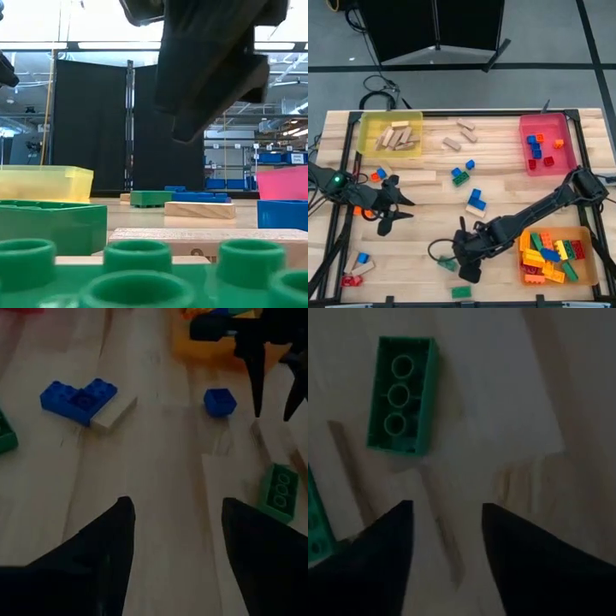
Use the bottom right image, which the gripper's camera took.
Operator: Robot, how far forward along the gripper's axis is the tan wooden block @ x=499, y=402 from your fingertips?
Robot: Approx. 2.7 inches.
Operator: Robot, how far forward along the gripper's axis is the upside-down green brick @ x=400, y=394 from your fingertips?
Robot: Approx. 2.6 inches.
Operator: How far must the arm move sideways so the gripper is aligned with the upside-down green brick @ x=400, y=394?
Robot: I'd say 0.9 inches left.
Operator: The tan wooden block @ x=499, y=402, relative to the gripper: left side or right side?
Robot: The tan wooden block @ x=499, y=402? right.
